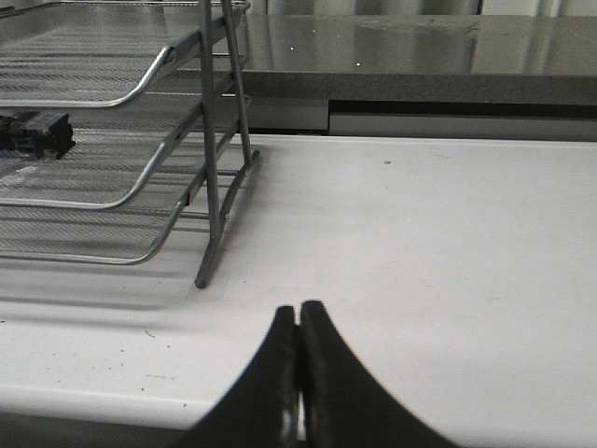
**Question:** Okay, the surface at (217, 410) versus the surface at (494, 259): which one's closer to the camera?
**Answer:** surface at (217, 410)

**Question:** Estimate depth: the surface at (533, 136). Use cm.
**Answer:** 64.9

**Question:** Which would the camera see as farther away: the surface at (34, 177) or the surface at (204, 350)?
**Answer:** surface at (34, 177)

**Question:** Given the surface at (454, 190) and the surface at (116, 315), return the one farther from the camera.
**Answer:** surface at (454, 190)

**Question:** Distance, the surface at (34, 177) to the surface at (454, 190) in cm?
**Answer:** 48.3

